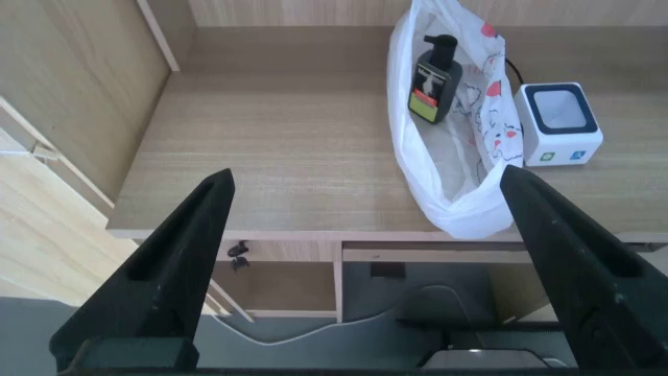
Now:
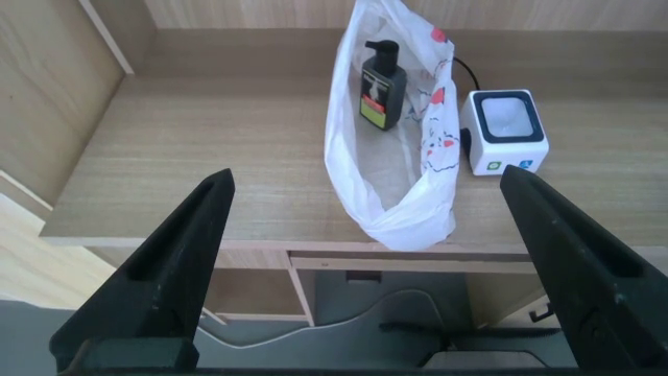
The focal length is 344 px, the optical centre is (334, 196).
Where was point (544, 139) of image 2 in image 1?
[598, 130]
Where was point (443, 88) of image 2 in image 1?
[499, 81]
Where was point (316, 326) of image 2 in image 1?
[343, 322]
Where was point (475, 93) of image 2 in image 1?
[526, 86]
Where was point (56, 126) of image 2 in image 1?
[115, 122]
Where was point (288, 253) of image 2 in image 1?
[342, 244]
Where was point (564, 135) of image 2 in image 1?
[612, 126]
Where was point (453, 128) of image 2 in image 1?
[513, 120]
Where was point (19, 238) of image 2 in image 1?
[73, 233]
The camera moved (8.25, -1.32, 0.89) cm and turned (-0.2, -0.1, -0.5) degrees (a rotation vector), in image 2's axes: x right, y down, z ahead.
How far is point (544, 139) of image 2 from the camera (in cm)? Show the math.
Same point in image 1: (598, 130)
Lens distortion: small
With the camera's turn undone = (598, 130) rotated by (0.2, 0.1, 0.5) degrees = (600, 131)
Shift in x = 600 - 544 = 56 px
Pixels from centre = 600 - 334 = 266 px
Depth = (focal length * move right - pixels from centre * move ahead) / shift = (344 * 8.25 - 266 * 0.89) / 56 = (2838 - 236.74) / 56 = 2601.26 / 56 = 46.5 cm
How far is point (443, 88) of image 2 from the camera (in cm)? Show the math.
Same point in image 1: (499, 81)
Lens distortion: small
With the camera's turn undone = (499, 81) rotated by (0.2, 0.1, 0.5) degrees = (501, 81)
Shift in x = 501 - 443 = 58 px
Pixels from centre = 501 - 334 = 167 px
Depth = (focal length * move right - pixels from centre * move ahead) / shift = (344 * 8.25 - 167 * 0.89) / 58 = (2838 - 148.63) / 58 = 2689.37 / 58 = 46.4 cm
